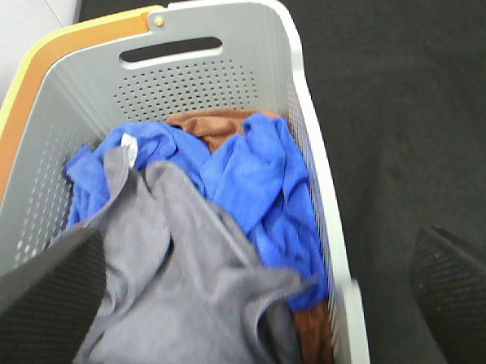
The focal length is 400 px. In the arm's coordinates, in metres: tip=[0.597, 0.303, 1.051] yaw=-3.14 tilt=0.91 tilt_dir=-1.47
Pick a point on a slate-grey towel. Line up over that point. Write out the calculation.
Slate-grey towel: at (176, 274)
Where the gripper would land: (287, 345)
Gap right in the image ≈ -0.095 m
Gap up in the image ≈ 0.054 m
Image right, in the arm's axes = (cos(yaw), sin(yaw)) = (cos(-3.14), sin(-3.14)) = (-1.000, -0.002)
Image up, in the arm's axes = (-sin(yaw), cos(yaw)) = (0.002, -1.000)
Move = gap right × image right + gap up × image up = -0.095 × (-1.000, -0.002) + 0.054 × (0.002, -1.000) = (0.095, -0.054) m
Target = tip + move = (0.597, 0.303) + (0.095, -0.054) = (0.692, 0.249) m
Distance to move = √(0.095² + (-0.054)²) = 0.109 m
Already lined up (within 0.02 m)? 0.109 ≥ 0.02, so no
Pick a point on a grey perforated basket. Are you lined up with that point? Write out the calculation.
Grey perforated basket: at (301, 87)
Where the gripper would land: (287, 345)
Gap right in the image ≈ 0.022 m
Gap up in the image ≈ 0.208 m
Image right, in the arm's axes = (cos(yaw), sin(yaw)) = (cos(-3.14), sin(-3.14)) = (-1.000, -0.002)
Image up, in the arm's axes = (-sin(yaw), cos(yaw)) = (0.002, -1.000)
Move = gap right × image right + gap up × image up = 0.022 × (-1.000, -0.002) + 0.208 × (0.002, -1.000) = (-0.022, -0.208) m
Target = tip + move = (0.597, 0.303) + (-0.022, -0.208) = (0.575, 0.095) m
Distance to move = √((-0.022)² + (-0.208)²) = 0.209 m
Lined up (within 0.02 m)? 0.209 ≥ 0.02, so no
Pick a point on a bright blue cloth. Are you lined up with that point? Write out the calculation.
Bright blue cloth: at (252, 184)
Where the gripper would land: (287, 345)
Gap right in the image ≈ -0.031 m
Gap up in the image ≈ 0.147 m
Image right, in the arm's axes = (cos(yaw), sin(yaw)) = (cos(-3.14), sin(-3.14)) = (-1.000, -0.002)
Image up, in the arm's axes = (-sin(yaw), cos(yaw)) = (0.002, -1.000)
Move = gap right × image right + gap up × image up = -0.031 × (-1.000, -0.002) + 0.147 × (0.002, -1.000) = (0.031, -0.147) m
Target = tip + move = (0.597, 0.303) + (0.031, -0.147) = (0.628, 0.156) m
Distance to move = √(0.031² + (-0.147)²) = 0.150 m
Lined up (within 0.02 m)? 0.150 ≥ 0.02, so no
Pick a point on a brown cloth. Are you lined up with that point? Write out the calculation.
Brown cloth: at (212, 125)
Where the gripper would land: (287, 345)
Gap right in the image ≈ -0.088 m
Gap up in the image ≈ 0.253 m
Image right, in the arm's axes = (cos(yaw), sin(yaw)) = (cos(-3.14), sin(-3.14)) = (-1.000, -0.002)
Image up, in the arm's axes = (-sin(yaw), cos(yaw)) = (0.002, -1.000)
Move = gap right × image right + gap up × image up = -0.088 × (-1.000, -0.002) + 0.253 × (0.002, -1.000) = (0.089, -0.253) m
Target = tip + move = (0.597, 0.303) + (0.089, -0.253) = (0.686, 0.050) m
Distance to move = √(0.089² + (-0.253)²) = 0.268 m
Lined up (within 0.02 m)? 0.268 ≥ 0.02, so no
